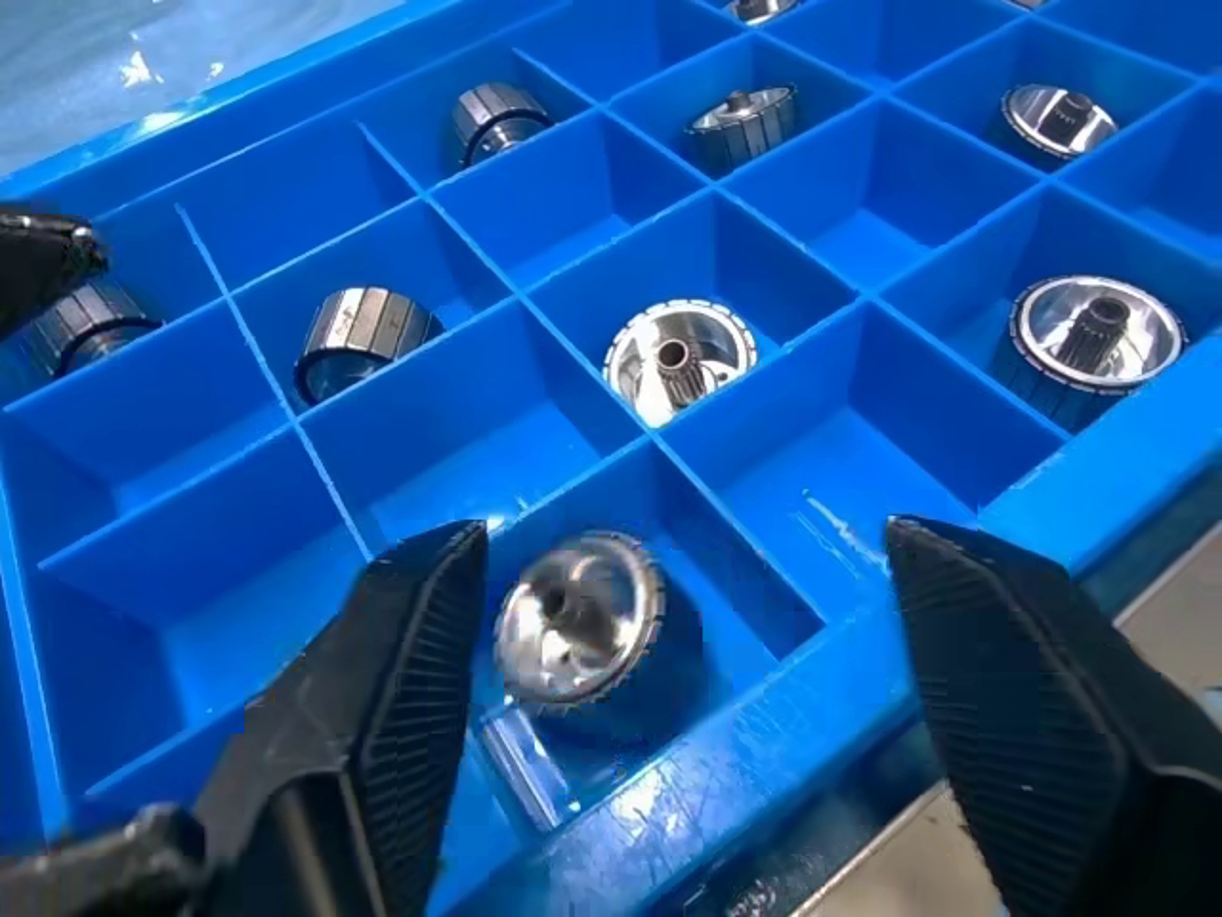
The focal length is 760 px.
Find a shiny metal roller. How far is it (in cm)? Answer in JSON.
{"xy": [499, 115], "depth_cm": 21.0}
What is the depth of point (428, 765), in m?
0.073
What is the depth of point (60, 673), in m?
0.120
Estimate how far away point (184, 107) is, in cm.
19.2
